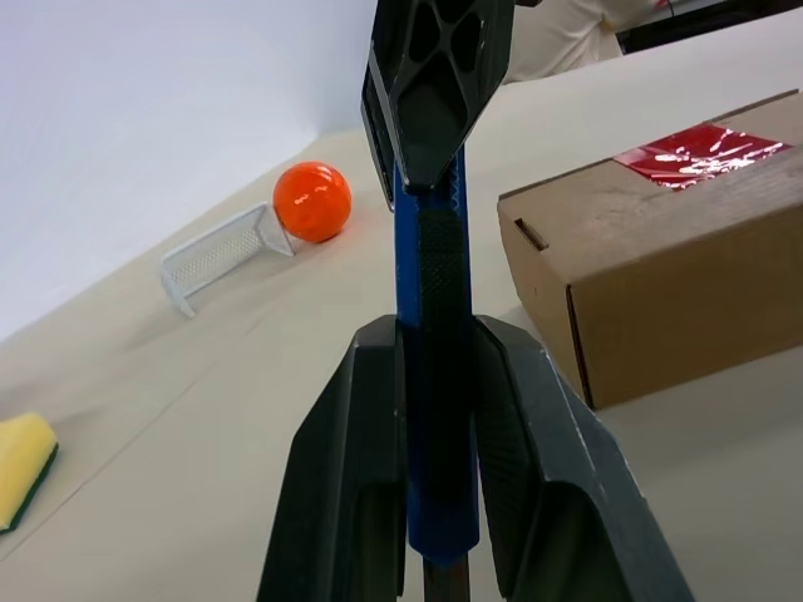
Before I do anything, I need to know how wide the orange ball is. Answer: Roughly 6.8 cm
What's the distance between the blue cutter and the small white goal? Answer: Roughly 38.6 cm
